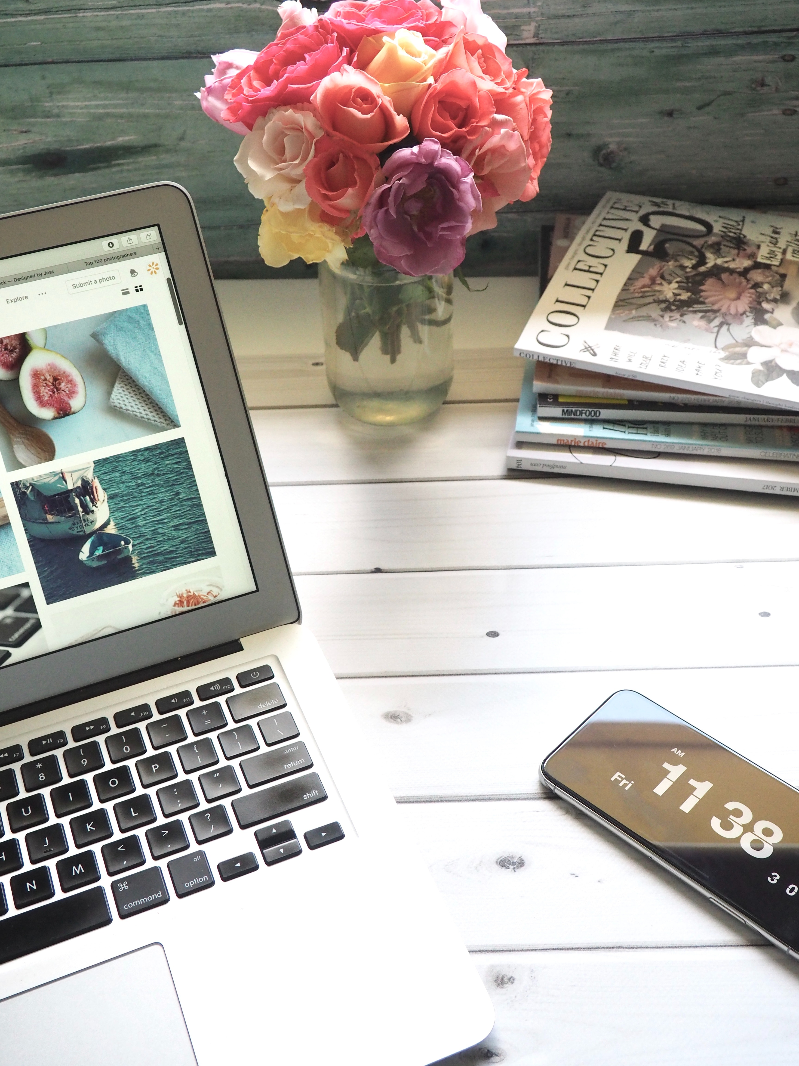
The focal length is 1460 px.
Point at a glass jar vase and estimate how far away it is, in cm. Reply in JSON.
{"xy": [387, 342], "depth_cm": 94.4}
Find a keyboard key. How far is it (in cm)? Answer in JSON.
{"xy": [278, 800], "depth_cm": 70.4}
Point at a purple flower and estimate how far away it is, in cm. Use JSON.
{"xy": [422, 210], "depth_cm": 82.1}
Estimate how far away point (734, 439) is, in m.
0.926
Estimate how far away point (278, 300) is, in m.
1.137
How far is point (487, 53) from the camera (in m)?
0.835
